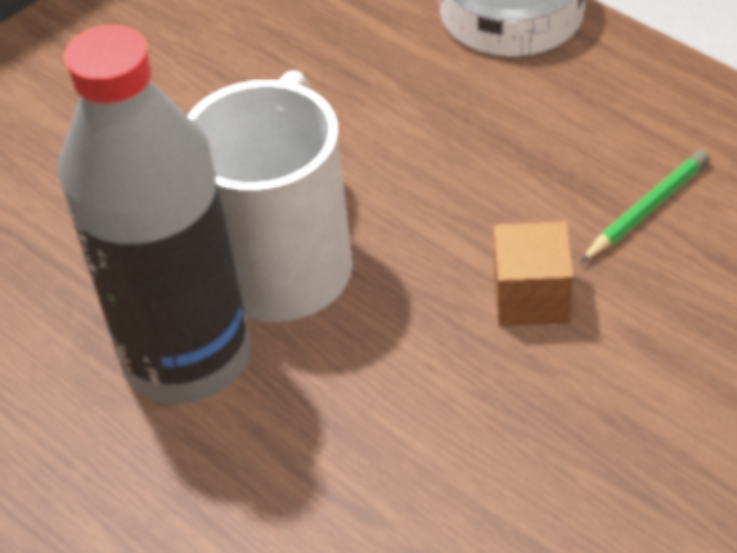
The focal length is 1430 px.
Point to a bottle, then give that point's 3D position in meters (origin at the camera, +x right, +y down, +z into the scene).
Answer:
[150,224], at (-0.087, -0.021, 0.583)

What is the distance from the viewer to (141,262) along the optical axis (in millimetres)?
598

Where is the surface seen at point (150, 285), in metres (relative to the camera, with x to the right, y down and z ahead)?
(-0.091, 0.003, 0.609)

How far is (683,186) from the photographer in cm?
74.2

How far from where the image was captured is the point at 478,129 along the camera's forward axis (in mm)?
780

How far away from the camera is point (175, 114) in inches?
22.80

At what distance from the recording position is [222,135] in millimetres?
689

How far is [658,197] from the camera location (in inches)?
28.65

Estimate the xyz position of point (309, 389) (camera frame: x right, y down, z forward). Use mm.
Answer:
(-27, 53, 674)

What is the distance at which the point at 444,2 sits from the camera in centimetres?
81.9

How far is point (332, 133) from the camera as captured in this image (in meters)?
0.651

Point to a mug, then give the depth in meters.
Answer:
[285, 216], 0.648 meters
